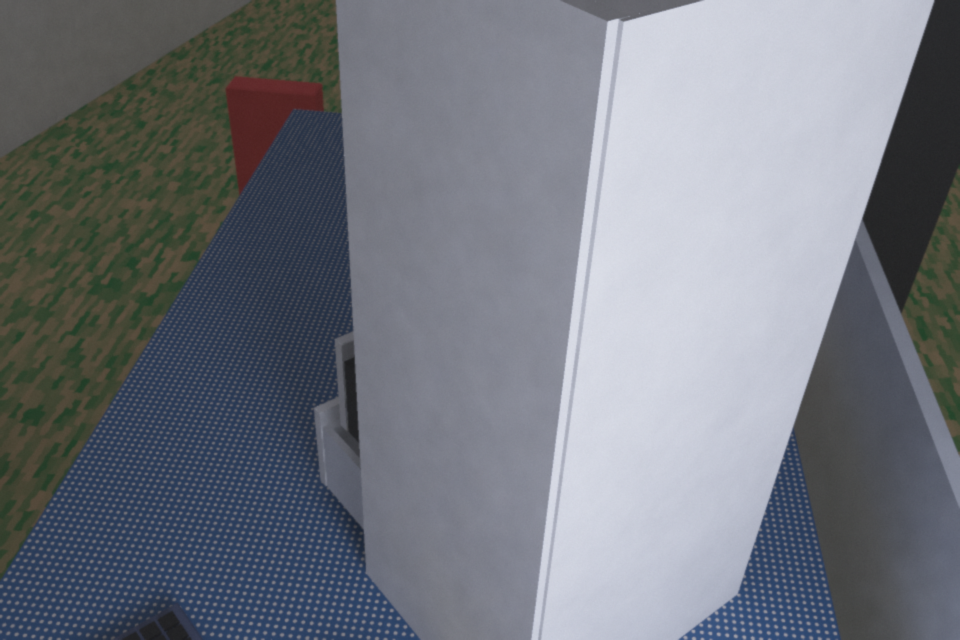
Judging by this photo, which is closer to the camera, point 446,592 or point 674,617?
point 446,592

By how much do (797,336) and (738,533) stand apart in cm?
24.5

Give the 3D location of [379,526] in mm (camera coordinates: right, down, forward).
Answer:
(-99, 203, 930)

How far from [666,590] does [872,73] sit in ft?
1.598

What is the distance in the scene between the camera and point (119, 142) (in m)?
3.459

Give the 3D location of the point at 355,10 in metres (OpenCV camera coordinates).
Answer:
(-0.082, -0.204, 0.624)

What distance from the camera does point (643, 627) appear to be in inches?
34.71

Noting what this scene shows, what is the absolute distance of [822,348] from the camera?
1.361 m

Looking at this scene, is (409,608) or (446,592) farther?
(409,608)

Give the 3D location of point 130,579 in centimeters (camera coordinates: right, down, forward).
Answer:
(-36.7, 27.2, 99.4)

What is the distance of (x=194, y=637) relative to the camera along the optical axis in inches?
36.47

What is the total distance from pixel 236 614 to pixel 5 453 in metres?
1.521

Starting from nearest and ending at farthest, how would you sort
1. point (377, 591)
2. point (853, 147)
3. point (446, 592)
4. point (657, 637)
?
point (853, 147) < point (446, 592) < point (657, 637) < point (377, 591)

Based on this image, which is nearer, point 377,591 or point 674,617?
point 674,617

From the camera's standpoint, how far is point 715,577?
93.7 centimetres

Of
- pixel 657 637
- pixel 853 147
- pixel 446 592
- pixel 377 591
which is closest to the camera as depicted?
pixel 853 147

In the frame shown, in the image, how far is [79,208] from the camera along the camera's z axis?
3.087 metres

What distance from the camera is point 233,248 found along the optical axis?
4.905 feet

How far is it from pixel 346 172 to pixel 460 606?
394 millimetres

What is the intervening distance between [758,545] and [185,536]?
2.089 feet

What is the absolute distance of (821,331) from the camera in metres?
0.789

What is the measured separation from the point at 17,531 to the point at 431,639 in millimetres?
1469

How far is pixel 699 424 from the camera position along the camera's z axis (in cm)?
73.1
